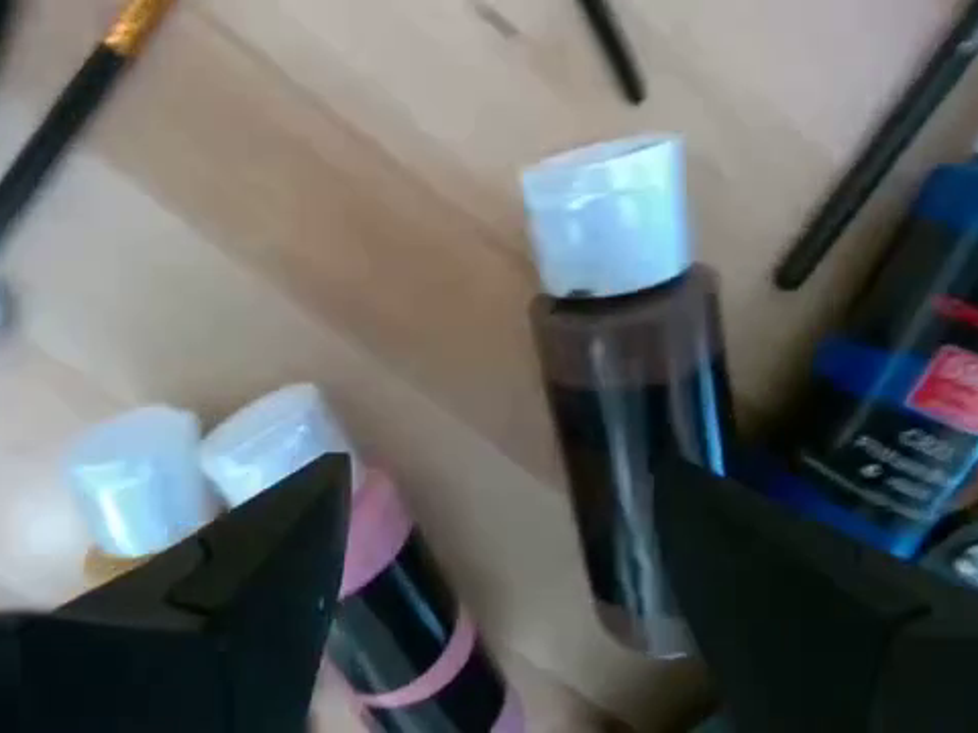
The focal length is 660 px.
Query: What is the forward (approach-axis) distance from the jaw tips to the brown bottle at [626, 408] (cm)?
Result: 1.0
Query: Could you tell me how far to the left or right the brown bottle at [626, 408] is from the fingers (cm)? Count left as positive.
Result: -2.2
Query: Up or down relative to the camera picture to get the arm pointing at the blue tube at [932, 349]?
Result: up
Query: What lateral offset do the fingertips have to make up to be aligned with the blue tube at [932, 349] (cm)? Use signs: + is left.
Result: -7.5
